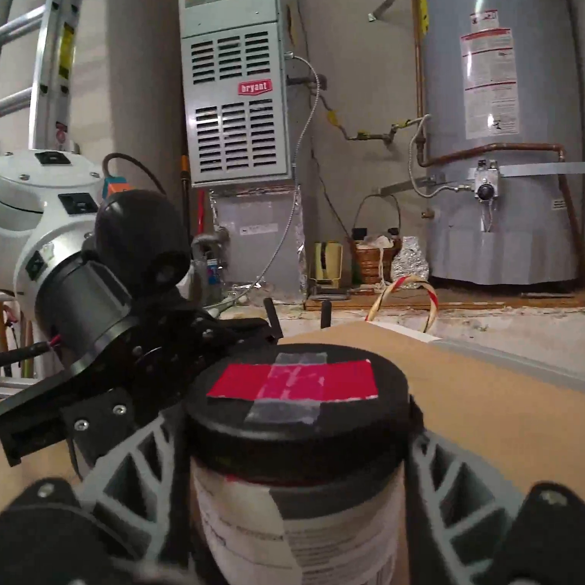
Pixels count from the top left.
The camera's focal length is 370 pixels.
the black lid at <353, 434> breadth: 0.060 metres
the paint jar at <298, 429> → the black lid at <353, 434> length: 0.014 metres
